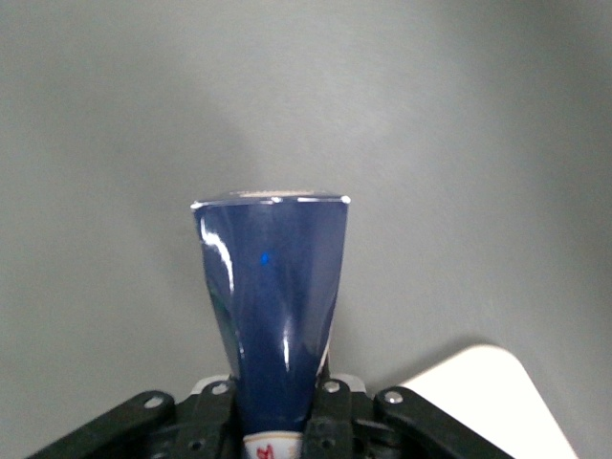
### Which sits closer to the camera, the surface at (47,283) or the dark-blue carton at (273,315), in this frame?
The dark-blue carton at (273,315).

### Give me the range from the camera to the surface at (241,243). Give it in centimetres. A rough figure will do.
11 centimetres.

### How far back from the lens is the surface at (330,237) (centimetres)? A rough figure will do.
12 centimetres.

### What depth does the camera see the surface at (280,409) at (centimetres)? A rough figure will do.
12 centimetres.

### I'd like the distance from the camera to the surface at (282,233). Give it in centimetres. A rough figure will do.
11 centimetres.

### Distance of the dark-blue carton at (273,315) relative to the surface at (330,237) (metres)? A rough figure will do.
0.03 metres.

